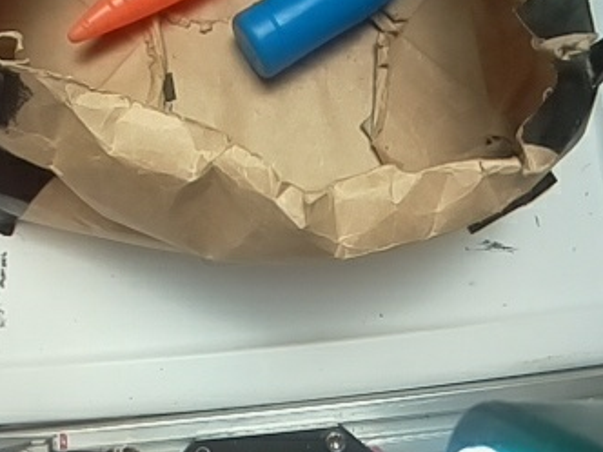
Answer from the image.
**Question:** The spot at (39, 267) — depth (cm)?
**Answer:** 27.5 centimetres.

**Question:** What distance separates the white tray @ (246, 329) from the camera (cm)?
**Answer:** 28.9 centimetres.

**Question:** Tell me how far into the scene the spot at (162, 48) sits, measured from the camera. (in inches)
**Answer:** 11.5 inches.

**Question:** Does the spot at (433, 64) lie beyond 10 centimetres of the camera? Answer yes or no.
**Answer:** Yes.

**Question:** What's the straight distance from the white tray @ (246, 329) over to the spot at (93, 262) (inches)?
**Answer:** 3.2 inches.

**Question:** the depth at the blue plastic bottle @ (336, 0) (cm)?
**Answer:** 28.8 centimetres.

